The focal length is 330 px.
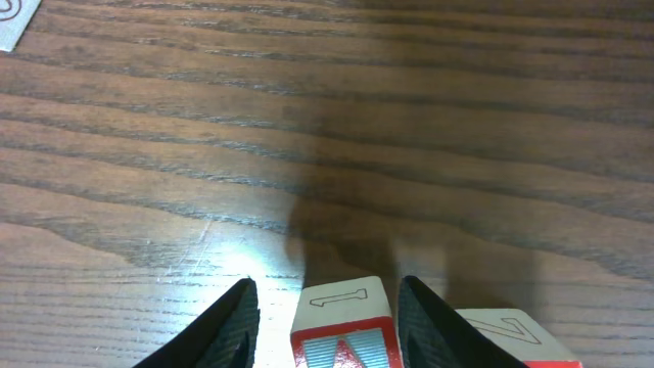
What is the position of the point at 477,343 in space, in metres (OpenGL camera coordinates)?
(0.029, -0.030, -0.062)

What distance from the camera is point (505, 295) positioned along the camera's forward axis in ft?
0.392

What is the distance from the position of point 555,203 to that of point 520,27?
0.205 ft

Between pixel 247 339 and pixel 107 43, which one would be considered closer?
pixel 247 339

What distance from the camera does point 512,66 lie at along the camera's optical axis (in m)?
0.113

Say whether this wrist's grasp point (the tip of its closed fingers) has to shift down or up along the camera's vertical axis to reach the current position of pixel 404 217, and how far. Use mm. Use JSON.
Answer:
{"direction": "up", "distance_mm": 22}

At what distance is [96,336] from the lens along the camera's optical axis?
127 mm

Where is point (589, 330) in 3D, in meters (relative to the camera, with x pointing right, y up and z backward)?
(0.096, -0.054, -0.119)

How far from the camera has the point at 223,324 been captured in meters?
0.068

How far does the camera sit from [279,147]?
0.118 meters

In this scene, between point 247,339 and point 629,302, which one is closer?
point 247,339

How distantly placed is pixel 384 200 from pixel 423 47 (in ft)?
0.179

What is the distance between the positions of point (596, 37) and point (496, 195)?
6.3 centimetres

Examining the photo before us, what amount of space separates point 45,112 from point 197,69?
0.059m

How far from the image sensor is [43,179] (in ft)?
0.402

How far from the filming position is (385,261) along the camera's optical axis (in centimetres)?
12.0

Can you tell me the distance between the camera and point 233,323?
7.4cm

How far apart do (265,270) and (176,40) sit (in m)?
0.088

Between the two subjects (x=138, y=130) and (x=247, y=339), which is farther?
(x=138, y=130)

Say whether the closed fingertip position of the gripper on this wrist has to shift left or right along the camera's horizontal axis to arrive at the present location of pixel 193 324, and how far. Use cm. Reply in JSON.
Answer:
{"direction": "left", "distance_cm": 2.7}

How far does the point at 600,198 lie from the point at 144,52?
16.9cm

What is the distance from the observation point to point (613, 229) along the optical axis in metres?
0.116

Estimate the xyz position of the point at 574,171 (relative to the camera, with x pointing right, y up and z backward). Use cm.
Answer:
(8.8, 0.4, -11.5)

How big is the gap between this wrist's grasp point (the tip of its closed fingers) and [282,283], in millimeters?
32

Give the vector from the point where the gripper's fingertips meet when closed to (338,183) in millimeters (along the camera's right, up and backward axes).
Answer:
(5, 34, -24)
